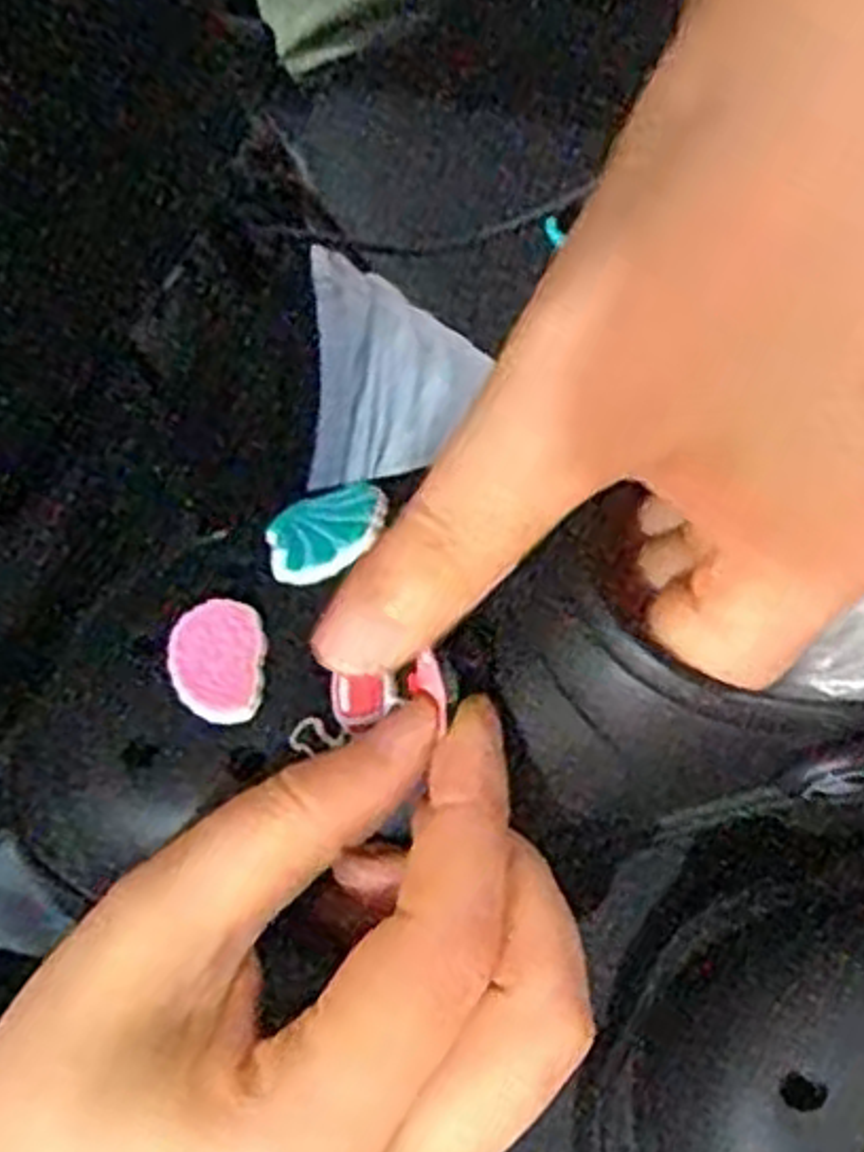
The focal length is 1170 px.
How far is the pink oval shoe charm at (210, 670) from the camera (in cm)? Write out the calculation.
Opposite edges: (216, 598), (216, 726)
Physical size ≈ 2.5 cm
Size in pixels = 726 - 598 = 128 px
Distance = focal length * physical size / size in pixels = 1170 * 2.5 / 128 = 22.9 cm
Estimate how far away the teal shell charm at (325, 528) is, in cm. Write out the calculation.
Opposite edges: (265, 546), (387, 507)
Physical size ≈ 2.6 cm
Size in pixels = sqrt((387 - 265)^2 + (546 - 507)^2) = 128 px
Distance = focal length * physical size / size in pixels = 1170 * 2.6 / 128 = 23.8 cm
